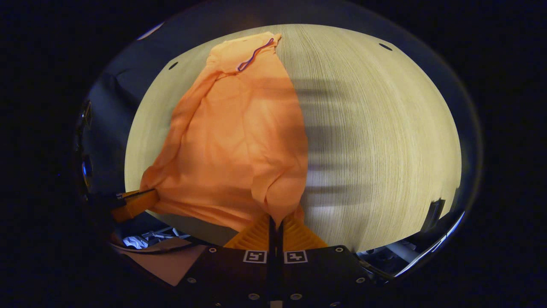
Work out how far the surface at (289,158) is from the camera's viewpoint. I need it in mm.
approx. 164 millimeters
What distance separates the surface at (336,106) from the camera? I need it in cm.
approx. 17.1 centimeters
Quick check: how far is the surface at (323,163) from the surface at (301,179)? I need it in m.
approx. 0.037 meters
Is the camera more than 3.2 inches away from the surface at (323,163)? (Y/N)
Y
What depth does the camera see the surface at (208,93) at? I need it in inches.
approx. 8.3 inches
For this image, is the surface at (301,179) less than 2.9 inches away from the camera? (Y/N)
N
